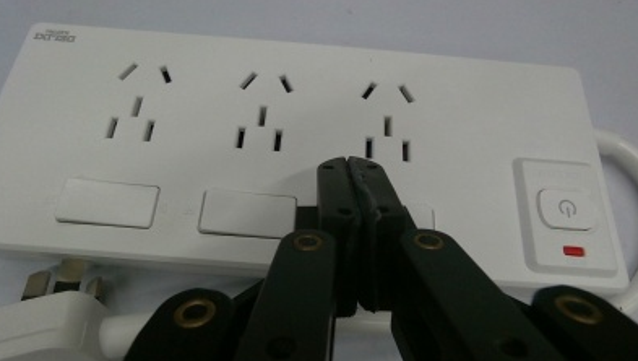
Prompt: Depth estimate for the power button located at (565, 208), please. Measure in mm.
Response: 110

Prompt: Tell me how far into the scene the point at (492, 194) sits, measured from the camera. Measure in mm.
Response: 114

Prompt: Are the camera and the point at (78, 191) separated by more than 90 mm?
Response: yes

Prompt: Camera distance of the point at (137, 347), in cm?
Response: 5.2

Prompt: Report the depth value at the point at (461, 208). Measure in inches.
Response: 4.4

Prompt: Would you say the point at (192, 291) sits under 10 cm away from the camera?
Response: yes

